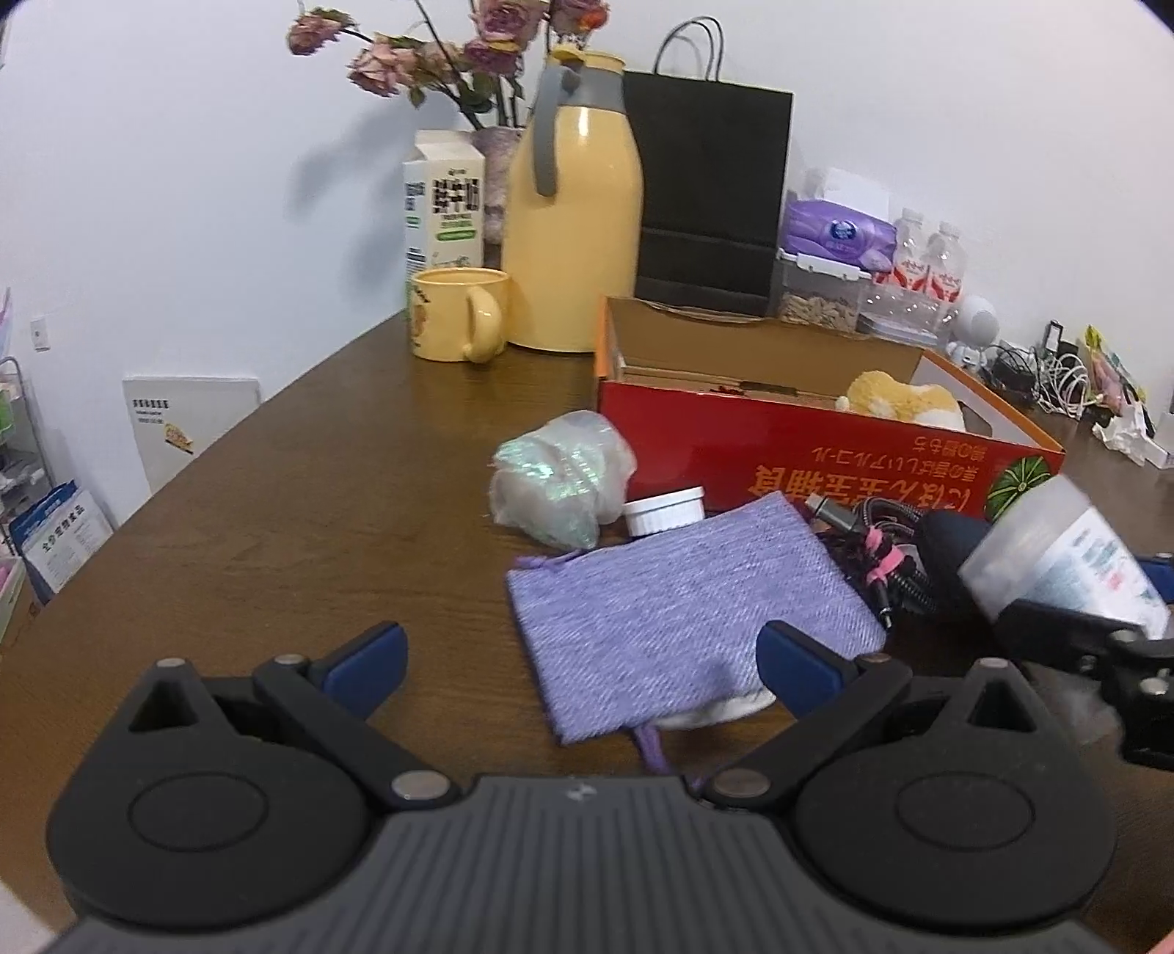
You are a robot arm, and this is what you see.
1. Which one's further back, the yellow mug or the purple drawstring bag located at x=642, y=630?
yellow mug
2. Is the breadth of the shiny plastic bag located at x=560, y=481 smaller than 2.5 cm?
No.
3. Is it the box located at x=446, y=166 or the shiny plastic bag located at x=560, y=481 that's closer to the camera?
shiny plastic bag
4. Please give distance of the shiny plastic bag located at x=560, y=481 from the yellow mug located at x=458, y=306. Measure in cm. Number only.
29.1
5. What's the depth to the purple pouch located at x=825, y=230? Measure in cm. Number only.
54.2
